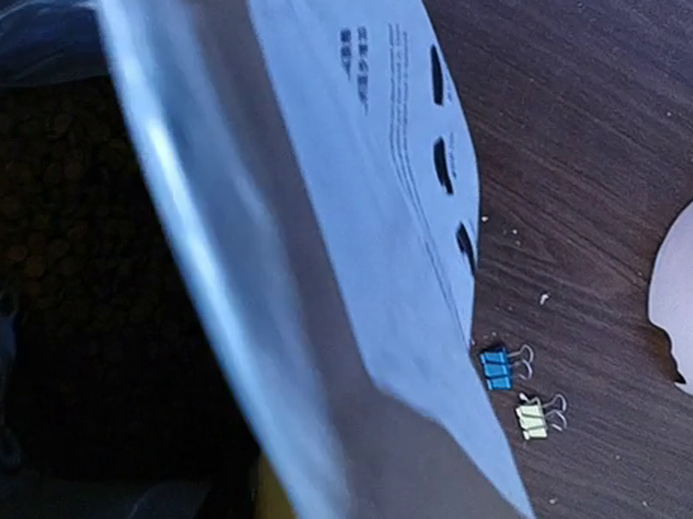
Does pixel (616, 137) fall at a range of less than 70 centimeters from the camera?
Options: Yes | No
Yes
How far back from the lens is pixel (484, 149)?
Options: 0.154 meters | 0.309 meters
0.309 meters
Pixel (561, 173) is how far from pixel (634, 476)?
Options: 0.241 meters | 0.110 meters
0.241 meters
